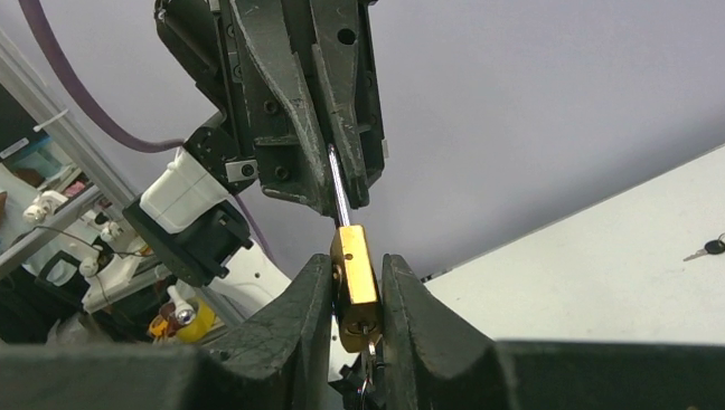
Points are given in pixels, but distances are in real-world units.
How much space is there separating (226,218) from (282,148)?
1.171 feet

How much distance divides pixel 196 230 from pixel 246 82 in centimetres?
35.6

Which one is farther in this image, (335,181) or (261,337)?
(335,181)

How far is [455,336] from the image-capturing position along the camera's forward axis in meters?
0.082

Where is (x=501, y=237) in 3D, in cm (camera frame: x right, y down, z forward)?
(25.6, 6.0, 89.2)

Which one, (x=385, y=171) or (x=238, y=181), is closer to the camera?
(x=238, y=181)

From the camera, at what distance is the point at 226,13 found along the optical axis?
0.212 meters

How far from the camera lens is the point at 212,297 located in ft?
2.805

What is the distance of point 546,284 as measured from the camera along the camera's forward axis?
2.421 feet

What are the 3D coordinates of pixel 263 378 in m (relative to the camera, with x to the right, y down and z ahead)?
(-0.009, 0.016, 0.044)

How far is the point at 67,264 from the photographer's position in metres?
1.976

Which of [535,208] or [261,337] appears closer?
[261,337]

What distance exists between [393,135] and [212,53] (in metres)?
0.500

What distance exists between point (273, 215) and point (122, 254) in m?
0.846

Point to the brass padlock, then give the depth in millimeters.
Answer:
(355, 276), 131 millimeters

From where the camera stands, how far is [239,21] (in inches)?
7.80

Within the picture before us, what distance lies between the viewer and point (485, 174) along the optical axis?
0.820 meters

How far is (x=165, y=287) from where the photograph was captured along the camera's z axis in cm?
139.4
